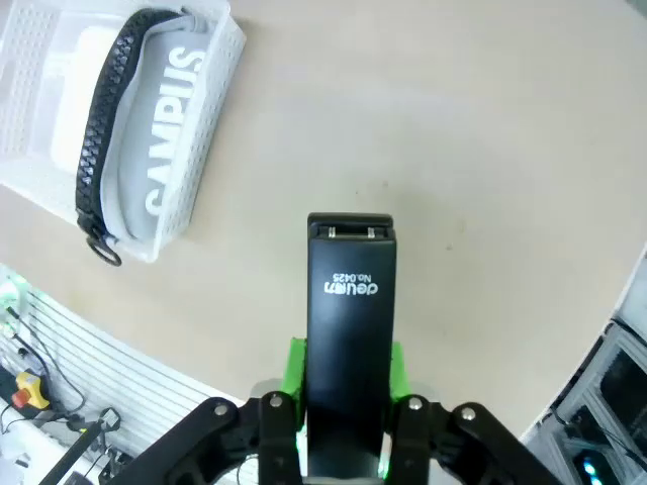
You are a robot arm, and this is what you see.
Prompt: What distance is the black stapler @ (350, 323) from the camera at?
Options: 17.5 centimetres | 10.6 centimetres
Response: 10.6 centimetres

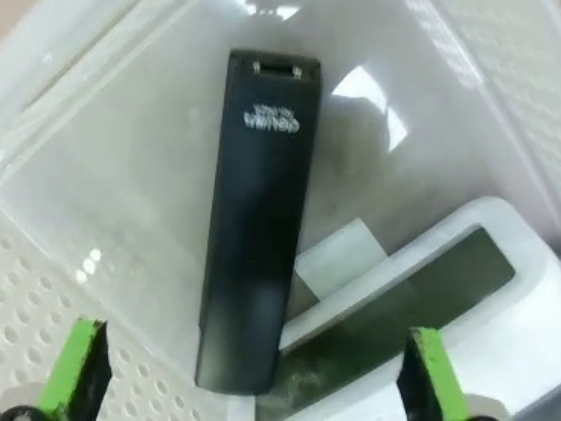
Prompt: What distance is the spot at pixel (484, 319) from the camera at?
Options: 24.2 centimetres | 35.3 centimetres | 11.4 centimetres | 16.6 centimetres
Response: 16.6 centimetres

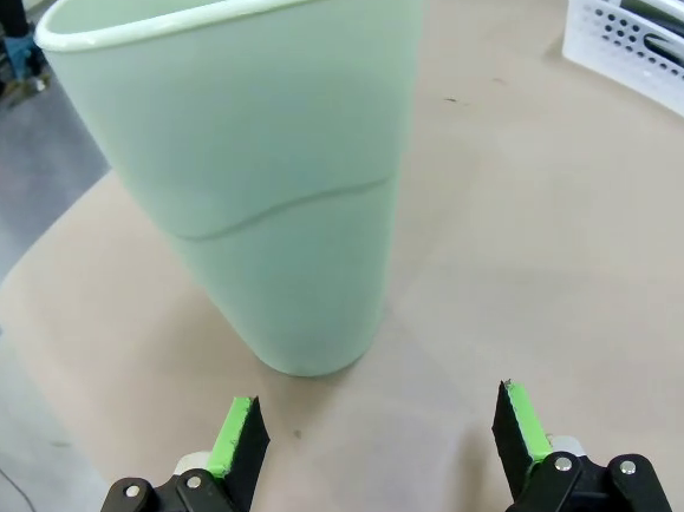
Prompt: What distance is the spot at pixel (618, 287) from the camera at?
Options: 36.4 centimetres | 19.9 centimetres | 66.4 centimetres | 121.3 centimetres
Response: 19.9 centimetres

